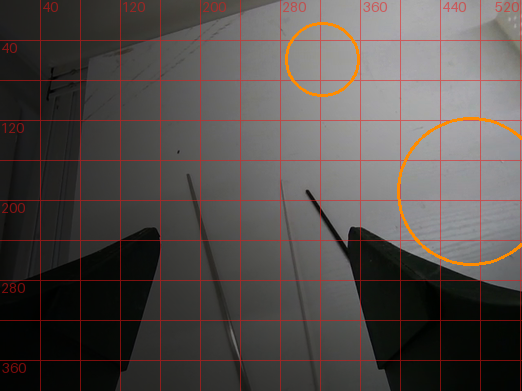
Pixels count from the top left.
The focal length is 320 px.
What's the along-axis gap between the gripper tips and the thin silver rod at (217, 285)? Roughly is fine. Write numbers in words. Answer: Four centimetres
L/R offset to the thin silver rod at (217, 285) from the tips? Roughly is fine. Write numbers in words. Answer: Left by four centimetres
